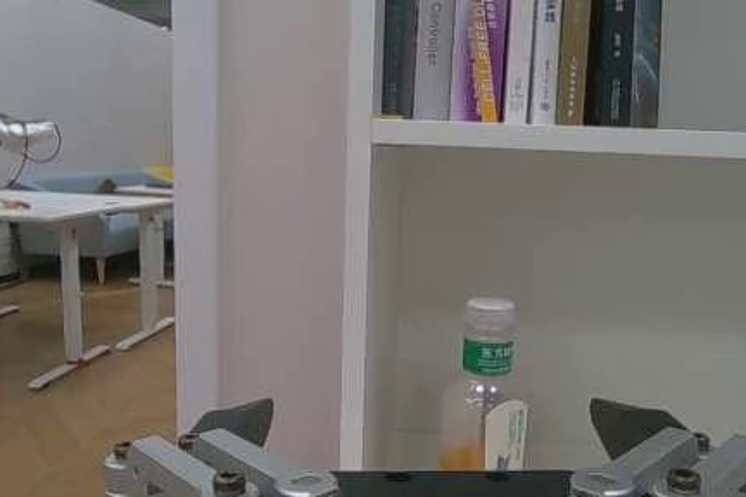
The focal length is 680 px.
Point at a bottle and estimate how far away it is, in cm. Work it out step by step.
Location: (482, 389)
Edge pixels: (456, 380), (506, 393)
Span in pixels = sqrt((506 - 456)**2 + (393 - 380)**2) = 52 px
Real span ~ 4.2 cm
Distance = focal length * real span / span in pixels = 680 * 4.2 / 52 = 54.9 cm
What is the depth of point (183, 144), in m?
0.702
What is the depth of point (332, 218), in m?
0.765
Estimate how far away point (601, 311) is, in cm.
74.1
